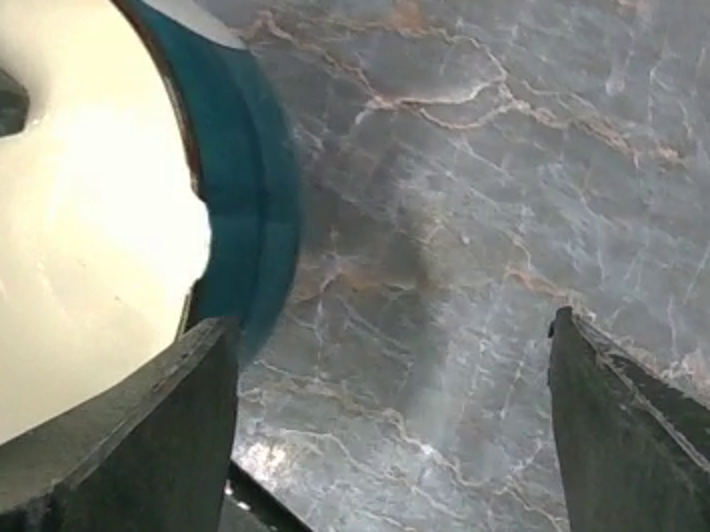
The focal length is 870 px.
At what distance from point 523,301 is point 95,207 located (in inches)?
4.60

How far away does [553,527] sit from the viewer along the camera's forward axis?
22.5cm

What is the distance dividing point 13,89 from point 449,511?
0.511 feet

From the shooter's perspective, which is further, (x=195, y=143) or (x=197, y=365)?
(x=195, y=143)

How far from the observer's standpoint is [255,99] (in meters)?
0.180

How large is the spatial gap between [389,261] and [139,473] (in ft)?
0.526

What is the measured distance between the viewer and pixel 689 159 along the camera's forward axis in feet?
0.750

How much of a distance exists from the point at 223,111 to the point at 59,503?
0.342ft

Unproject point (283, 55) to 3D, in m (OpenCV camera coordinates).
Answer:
(-0.022, -0.066, 0.268)

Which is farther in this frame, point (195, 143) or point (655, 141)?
point (655, 141)

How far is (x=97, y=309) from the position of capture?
22.4 centimetres

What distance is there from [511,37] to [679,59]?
4.8 cm

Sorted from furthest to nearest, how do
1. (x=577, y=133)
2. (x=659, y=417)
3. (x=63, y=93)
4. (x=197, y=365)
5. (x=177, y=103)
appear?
1. (x=577, y=133)
2. (x=63, y=93)
3. (x=177, y=103)
4. (x=197, y=365)
5. (x=659, y=417)

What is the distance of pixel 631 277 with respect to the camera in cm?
22.8

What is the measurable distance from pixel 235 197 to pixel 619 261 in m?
0.114

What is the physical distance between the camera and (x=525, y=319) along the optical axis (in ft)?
0.770

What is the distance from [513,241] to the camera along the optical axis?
0.784ft

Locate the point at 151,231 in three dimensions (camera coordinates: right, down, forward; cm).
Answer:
(-5.2, -0.9, 22.6)

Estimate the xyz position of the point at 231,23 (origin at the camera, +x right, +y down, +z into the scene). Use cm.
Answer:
(-3.9, -7.7, 27.5)

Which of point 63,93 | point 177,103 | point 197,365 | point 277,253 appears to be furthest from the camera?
point 63,93

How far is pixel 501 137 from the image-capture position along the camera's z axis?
24.4 cm

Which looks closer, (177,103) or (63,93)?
(177,103)

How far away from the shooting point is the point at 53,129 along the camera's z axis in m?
0.226
